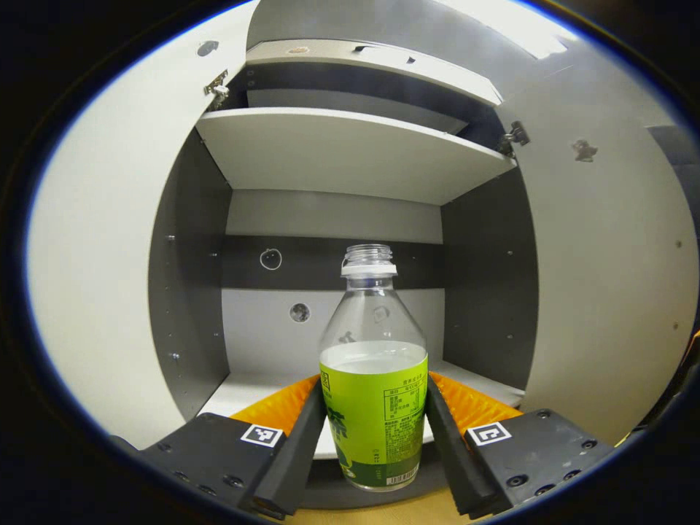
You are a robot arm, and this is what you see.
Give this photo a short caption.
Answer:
Gripped bottle before an open cabinet
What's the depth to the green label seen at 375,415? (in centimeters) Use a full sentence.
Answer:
The estimated depth of the green label seen at 375,415 from the camera is 9.1 centimetres.
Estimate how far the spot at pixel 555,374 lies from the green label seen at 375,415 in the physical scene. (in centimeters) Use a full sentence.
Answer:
The 3D distance between the green label seen at 375,415 and the spot at pixel 555,374 comes to 30.0 centimetres.
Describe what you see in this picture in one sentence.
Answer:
A clear plastic bottle with a green label and no cap is held between two gripper fingers in front of an open, empty-looking cabinet with white shelves and dark side walls.
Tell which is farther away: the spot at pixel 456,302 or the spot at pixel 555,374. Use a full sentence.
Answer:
Of the spot at pixel 456,302 and the spot at pixel 555,374, the one sitting further away is the spot at pixel 456,302.
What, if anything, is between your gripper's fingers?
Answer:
My gripper is holding a clear plastic bottle with a green label.
